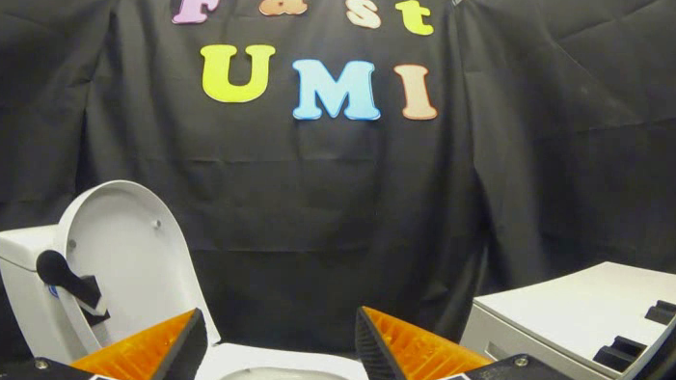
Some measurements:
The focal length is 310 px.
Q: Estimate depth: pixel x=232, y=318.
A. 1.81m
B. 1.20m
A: B.
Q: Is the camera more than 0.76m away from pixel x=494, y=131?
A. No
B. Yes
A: B.
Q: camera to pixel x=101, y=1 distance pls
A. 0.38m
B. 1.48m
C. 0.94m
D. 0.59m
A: C.
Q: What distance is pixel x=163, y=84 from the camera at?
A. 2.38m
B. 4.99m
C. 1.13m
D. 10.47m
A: C.
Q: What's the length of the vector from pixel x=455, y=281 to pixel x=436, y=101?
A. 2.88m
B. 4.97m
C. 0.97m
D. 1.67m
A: C.
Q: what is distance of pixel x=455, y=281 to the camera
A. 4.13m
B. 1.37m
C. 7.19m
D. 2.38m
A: B.
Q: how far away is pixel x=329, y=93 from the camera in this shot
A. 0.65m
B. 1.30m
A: B.
